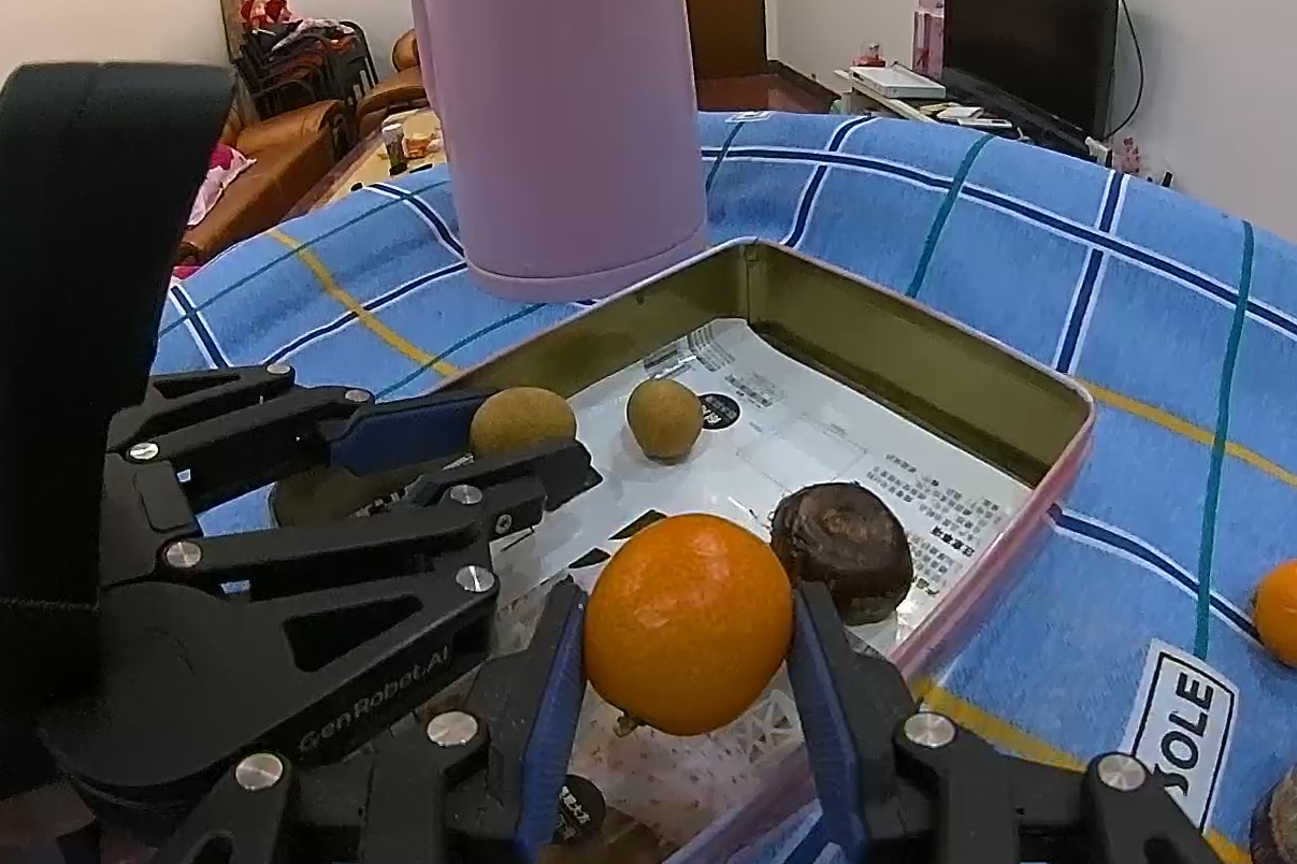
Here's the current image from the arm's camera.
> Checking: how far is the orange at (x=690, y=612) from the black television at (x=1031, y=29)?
76.0 in
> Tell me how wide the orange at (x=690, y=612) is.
1.3 in
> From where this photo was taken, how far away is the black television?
53.6 in
